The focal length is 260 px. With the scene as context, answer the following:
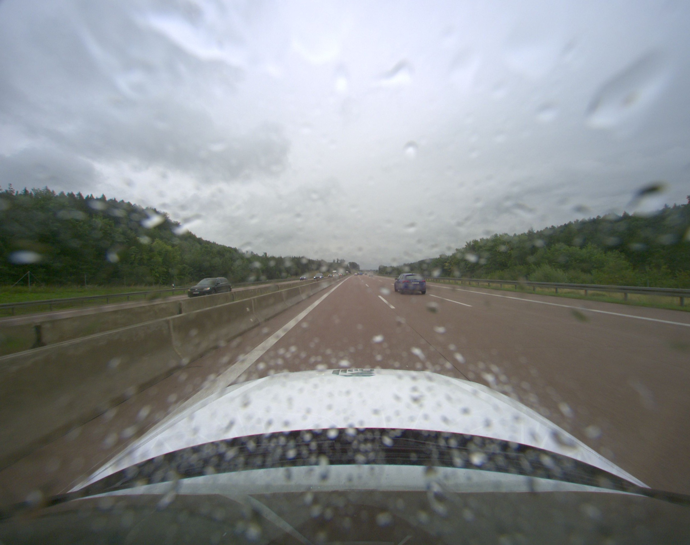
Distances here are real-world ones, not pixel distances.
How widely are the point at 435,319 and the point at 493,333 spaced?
1.95 metres

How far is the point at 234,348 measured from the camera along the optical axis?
17.4 ft

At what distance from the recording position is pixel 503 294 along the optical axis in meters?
16.3

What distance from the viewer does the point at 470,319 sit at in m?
8.09

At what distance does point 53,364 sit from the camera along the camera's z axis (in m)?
2.60

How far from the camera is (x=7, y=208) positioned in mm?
27134

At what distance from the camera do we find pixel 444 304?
11.9 metres

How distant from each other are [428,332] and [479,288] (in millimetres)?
18145

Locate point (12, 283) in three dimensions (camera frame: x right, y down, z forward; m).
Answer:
(-33.45, 1.22, 25.60)

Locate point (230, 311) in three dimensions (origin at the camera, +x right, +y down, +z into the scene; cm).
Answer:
(-298, 99, 645)

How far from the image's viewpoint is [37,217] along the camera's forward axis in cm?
2889

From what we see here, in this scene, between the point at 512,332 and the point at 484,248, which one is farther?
the point at 484,248

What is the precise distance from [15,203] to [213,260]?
51902 millimetres

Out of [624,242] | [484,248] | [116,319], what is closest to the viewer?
[116,319]

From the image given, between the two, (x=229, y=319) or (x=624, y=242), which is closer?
(x=229, y=319)

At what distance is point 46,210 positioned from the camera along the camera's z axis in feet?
97.9

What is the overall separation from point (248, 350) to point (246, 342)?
677mm

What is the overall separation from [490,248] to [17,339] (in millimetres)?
83968

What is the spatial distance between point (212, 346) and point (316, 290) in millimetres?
14926

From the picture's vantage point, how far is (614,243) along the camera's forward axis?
49.0 meters

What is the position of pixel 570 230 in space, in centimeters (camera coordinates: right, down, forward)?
(5105, -917, 5975)

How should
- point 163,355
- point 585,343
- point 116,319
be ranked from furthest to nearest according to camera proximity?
point 116,319, point 585,343, point 163,355
